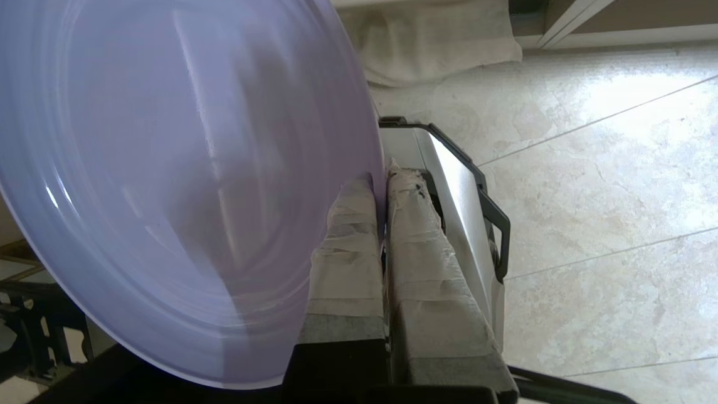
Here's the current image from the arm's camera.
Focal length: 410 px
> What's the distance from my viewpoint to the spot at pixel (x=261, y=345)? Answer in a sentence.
It's about 18.0 cm away.
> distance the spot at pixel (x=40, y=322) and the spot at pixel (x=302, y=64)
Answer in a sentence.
I get 57.2 cm.
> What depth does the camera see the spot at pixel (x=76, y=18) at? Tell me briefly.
17.0 cm or so.
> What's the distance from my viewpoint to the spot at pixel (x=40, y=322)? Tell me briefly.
Approximately 51.0 cm.
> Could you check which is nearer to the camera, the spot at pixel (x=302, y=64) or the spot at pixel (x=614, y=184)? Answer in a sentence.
The spot at pixel (x=302, y=64) is nearer the lens.
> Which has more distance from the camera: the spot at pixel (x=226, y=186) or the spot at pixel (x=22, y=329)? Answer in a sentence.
The spot at pixel (x=22, y=329) is the farther one.
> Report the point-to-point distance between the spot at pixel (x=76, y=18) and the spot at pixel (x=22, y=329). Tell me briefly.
Around 52.2 cm.
